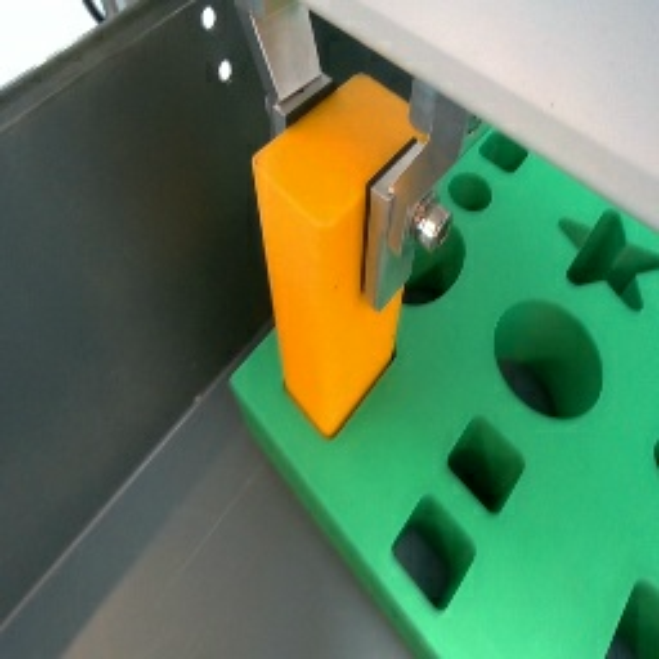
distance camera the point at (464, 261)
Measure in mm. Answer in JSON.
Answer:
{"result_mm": 228}
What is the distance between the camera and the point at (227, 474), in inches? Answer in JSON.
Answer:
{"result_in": 9}
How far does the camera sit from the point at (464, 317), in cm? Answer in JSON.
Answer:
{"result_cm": 21}
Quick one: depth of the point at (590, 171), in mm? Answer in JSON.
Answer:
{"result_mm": 67}
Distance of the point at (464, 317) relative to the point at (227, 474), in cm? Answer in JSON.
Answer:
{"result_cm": 15}
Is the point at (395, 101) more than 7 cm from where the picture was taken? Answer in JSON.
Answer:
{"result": true}
